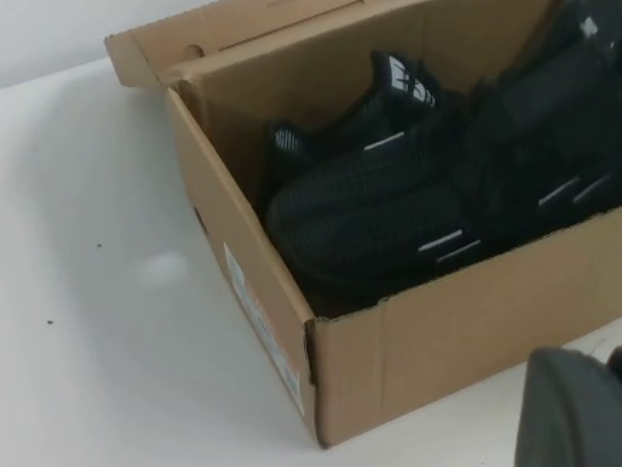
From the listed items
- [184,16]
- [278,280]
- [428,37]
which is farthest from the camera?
[184,16]

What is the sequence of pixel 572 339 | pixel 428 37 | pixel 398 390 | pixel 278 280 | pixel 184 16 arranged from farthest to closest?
pixel 184 16, pixel 428 37, pixel 572 339, pixel 398 390, pixel 278 280

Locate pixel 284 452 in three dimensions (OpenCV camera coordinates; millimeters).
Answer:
(-15, 127, 503)

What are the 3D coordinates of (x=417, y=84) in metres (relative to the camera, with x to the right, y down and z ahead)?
(0.066, -0.093, 0.549)

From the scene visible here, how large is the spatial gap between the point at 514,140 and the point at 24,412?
1.091ft

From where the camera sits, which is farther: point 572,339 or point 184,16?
point 184,16

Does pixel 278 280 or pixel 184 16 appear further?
pixel 184 16

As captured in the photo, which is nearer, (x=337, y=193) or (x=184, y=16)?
(x=337, y=193)

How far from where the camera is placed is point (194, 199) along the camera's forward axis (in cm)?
58.3

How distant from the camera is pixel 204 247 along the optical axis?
61.3cm

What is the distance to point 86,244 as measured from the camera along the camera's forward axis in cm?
62.0

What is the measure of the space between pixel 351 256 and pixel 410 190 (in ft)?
0.173

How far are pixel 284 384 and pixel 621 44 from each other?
265 millimetres

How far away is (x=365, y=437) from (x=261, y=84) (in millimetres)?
235

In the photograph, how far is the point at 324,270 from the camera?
49.3cm

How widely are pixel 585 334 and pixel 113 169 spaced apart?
0.366 m

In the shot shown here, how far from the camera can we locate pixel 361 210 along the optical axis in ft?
1.633

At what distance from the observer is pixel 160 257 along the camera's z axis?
60.9 cm

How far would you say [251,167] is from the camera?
614mm

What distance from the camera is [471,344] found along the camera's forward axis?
0.485 metres

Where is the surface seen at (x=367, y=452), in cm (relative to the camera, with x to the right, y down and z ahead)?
(3.2, 12.6, 50.1)

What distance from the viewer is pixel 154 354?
55.3 cm

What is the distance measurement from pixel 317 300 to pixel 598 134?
7.03 inches
